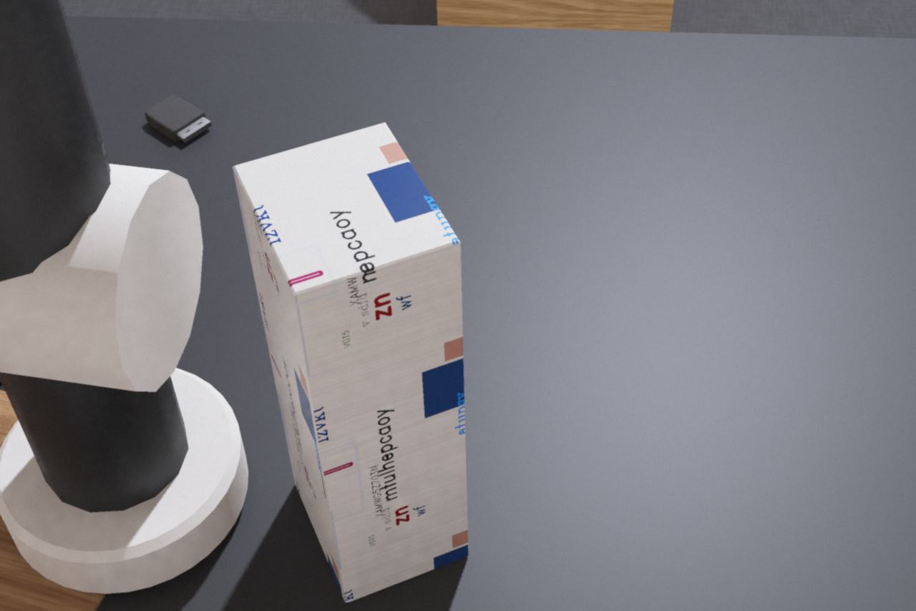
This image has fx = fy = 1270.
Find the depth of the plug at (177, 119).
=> Roughly 84.3 centimeters.
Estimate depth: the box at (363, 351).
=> Maybe 48.5 centimeters.
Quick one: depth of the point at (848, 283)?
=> Maybe 74.3 centimeters.
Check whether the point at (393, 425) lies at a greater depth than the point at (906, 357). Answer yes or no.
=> No
